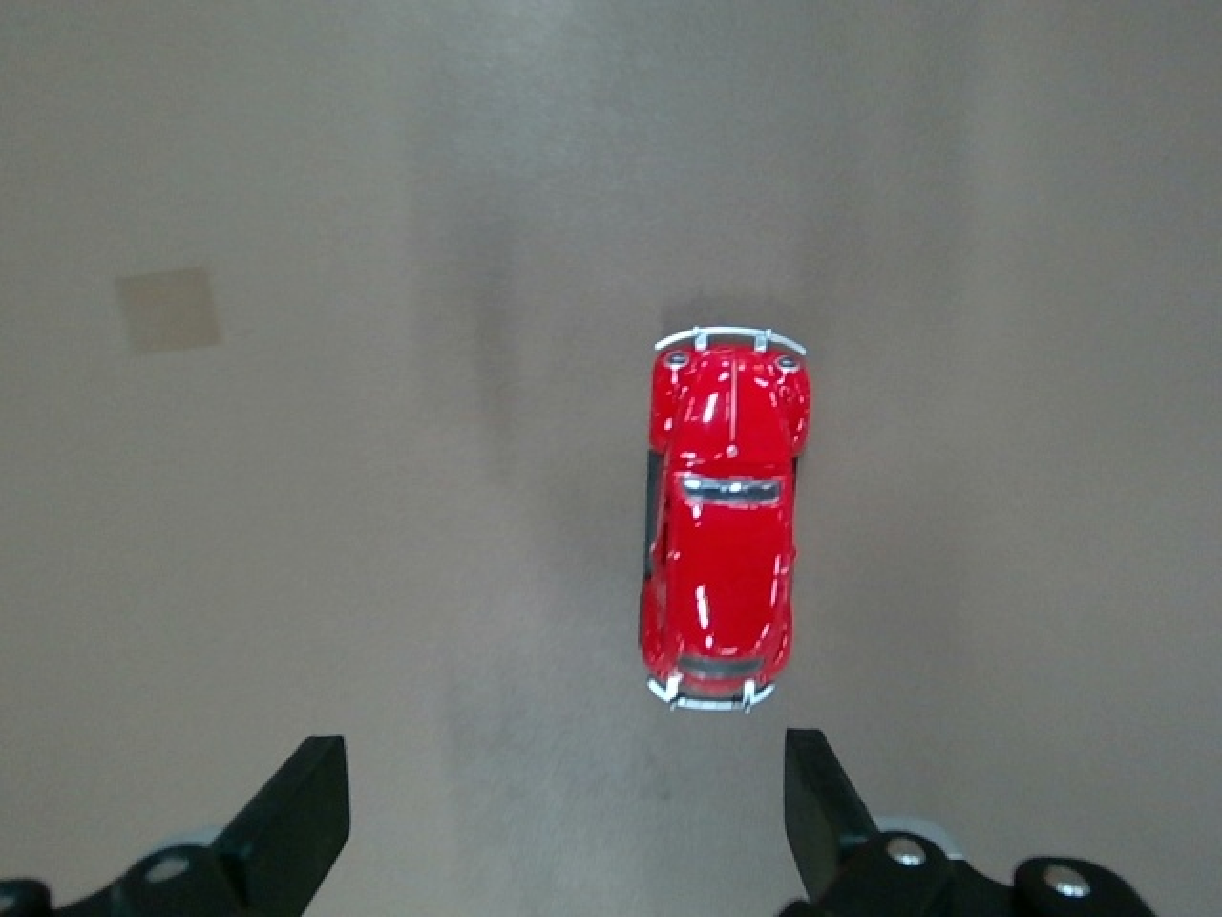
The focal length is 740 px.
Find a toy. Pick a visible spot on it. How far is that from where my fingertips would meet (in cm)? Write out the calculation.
Where the fingertips would meet: pixel (570, 746), depth ≈ 16.4 cm
Toy: pixel (732, 386), depth ≈ 19.7 cm
Forward = object depth − fingertip depth = 19.7 − 16.4 = 3.3 cm
Right of the fingertips ≈ 4.1 cm
Down from the fingertips ≈ -8.3 cm
Straight-line distance = √(forward² + right² + down²) = √(3.3² + 4.1² + (-8.3)²) = 9.8 cm
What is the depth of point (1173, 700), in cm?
23.5
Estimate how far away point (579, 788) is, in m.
0.248
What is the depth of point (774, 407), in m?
0.198
